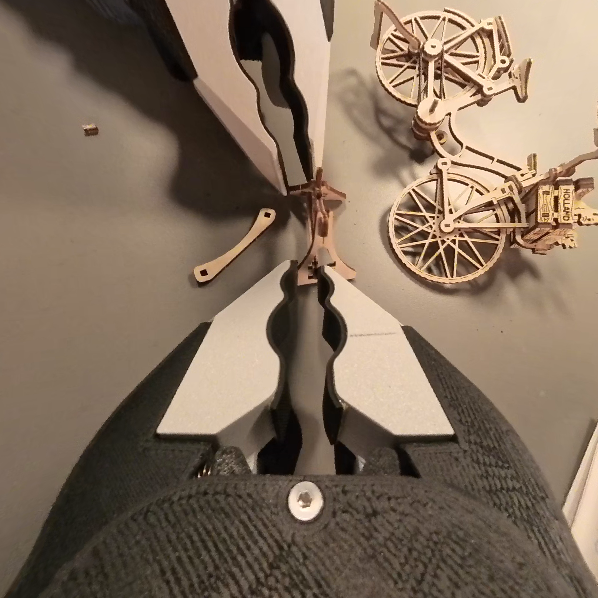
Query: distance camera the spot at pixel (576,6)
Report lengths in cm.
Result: Looks like 28.0 cm.
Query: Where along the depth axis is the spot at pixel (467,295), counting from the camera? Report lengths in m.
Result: Estimated at 0.170 m.
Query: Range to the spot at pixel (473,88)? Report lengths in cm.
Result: I'd say 17.6 cm.
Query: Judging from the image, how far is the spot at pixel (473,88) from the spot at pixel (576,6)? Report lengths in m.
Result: Somewhere around 0.254 m.
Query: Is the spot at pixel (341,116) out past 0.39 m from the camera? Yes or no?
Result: No
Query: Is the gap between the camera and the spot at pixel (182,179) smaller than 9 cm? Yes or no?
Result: No
